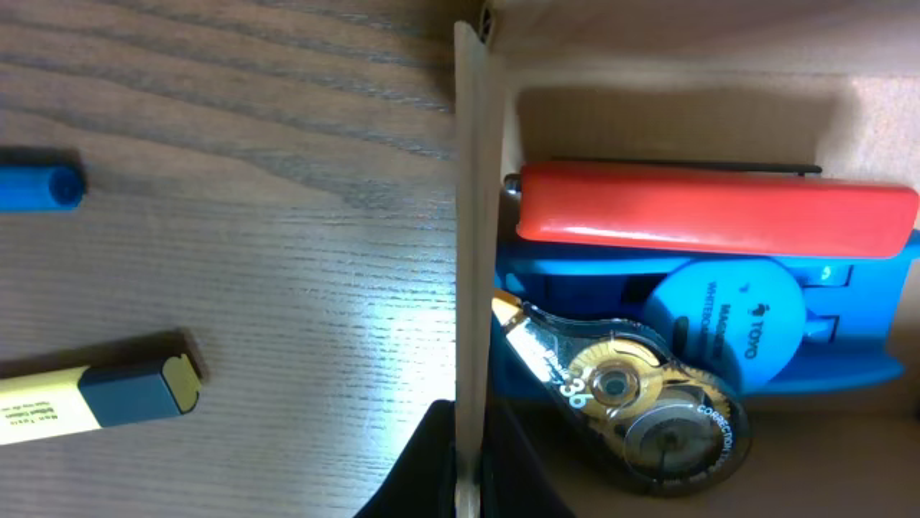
Would the blue cap at pixel (43,187) get closer to the centre if the camera's view shifted left?
Answer:
yes
Which direction, left or right, do you sweep the blue cap at pixel (43,187) to get it closer to the gripper, as the camera sees it?
Answer:
right
